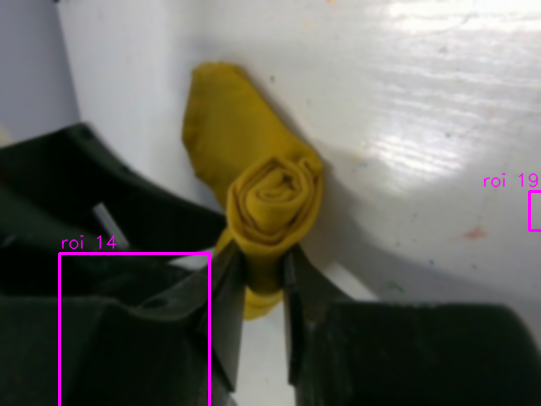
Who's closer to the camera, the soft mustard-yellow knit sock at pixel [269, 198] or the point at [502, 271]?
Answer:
The point at [502, 271]
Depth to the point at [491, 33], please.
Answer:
8.3 cm
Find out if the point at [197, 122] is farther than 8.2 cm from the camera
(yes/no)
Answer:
Yes
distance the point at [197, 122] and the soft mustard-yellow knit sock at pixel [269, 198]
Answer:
9.2 cm
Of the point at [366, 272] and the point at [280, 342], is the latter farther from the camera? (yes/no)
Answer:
No
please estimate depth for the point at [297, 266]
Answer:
10.3 cm
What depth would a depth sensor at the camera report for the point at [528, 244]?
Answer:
8.8 cm
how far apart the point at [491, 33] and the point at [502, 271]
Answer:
6.5 cm
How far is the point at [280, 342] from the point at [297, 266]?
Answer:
7.2 cm
